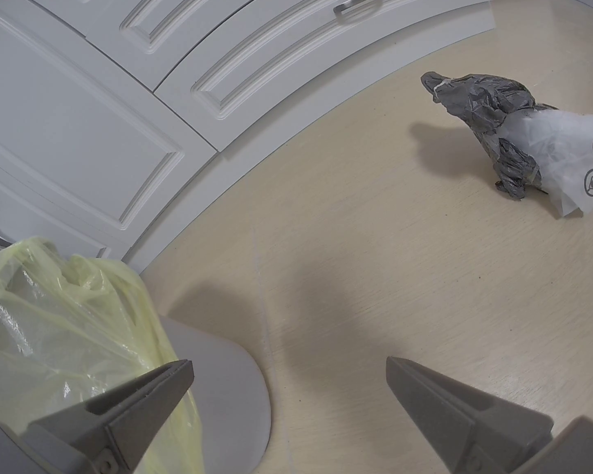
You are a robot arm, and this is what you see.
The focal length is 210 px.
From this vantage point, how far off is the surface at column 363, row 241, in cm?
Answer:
22.5
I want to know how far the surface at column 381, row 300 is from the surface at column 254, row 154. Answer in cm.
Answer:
40.8
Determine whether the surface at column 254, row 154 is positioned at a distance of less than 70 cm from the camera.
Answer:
yes
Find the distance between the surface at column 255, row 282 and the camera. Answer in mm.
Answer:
289
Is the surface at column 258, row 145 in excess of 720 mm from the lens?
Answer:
no
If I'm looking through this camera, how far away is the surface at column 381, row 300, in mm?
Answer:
182
